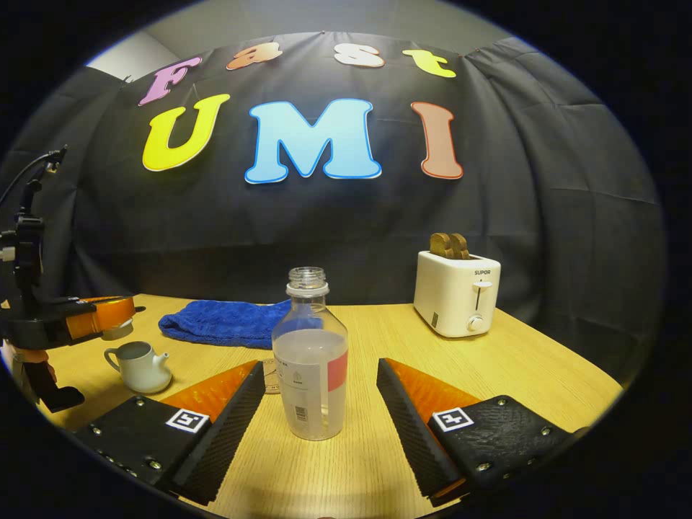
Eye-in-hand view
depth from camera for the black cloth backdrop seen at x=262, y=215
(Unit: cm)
57.0 centimeters

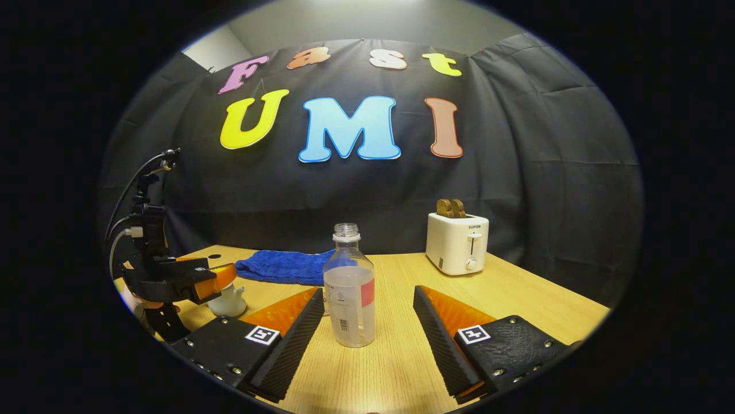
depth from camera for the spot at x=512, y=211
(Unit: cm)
64.2 centimeters

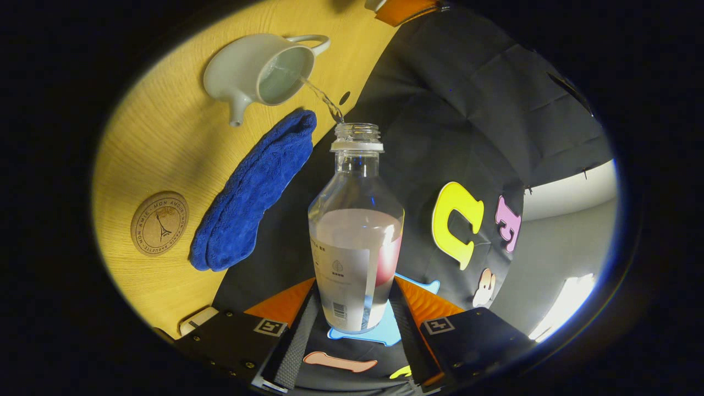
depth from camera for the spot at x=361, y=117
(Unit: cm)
57.9 centimeters

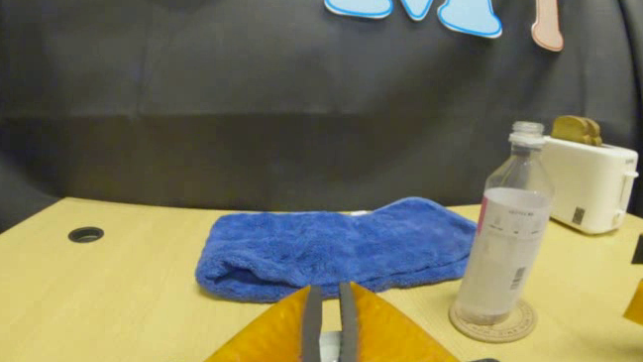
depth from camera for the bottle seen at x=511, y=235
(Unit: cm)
21.5 centimeters

